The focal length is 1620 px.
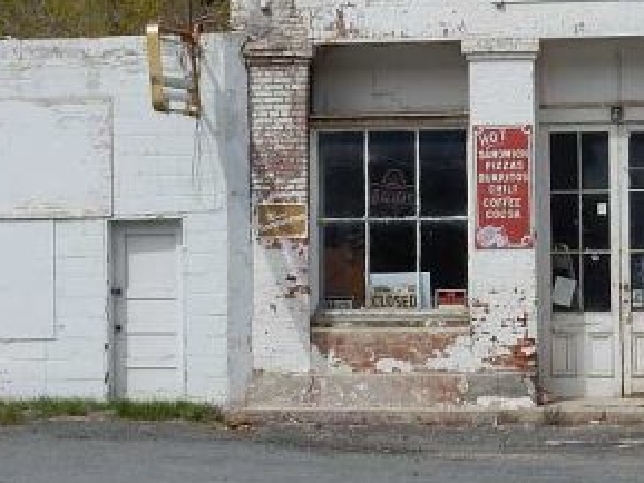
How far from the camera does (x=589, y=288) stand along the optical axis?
15471 millimetres

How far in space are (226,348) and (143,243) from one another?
1330 millimetres

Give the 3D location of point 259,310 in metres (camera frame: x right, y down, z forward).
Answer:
(-0.58, 0.64, 15.47)

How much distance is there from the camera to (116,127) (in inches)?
618

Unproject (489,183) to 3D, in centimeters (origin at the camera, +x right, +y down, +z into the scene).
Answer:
(155, -54, 1506)

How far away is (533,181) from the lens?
592 inches

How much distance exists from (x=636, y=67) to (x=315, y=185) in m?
3.28

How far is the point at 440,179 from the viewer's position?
610 inches

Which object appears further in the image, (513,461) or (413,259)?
(413,259)

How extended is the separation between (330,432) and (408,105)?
3245 mm

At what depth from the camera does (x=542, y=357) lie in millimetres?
15416

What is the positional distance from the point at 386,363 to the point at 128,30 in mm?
12364

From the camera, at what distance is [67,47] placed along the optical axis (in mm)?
15766

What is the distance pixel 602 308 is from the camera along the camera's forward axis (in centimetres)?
1545

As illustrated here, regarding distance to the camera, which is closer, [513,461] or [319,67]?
[513,461]

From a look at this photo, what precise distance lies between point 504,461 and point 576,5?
4495 millimetres

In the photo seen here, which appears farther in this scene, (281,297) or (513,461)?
(281,297)

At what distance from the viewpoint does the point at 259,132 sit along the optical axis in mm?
15461

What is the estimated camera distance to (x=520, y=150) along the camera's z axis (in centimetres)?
1498

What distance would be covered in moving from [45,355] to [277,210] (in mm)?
2645

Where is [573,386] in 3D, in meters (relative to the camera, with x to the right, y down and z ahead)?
(2.40, 1.38, 15.45)
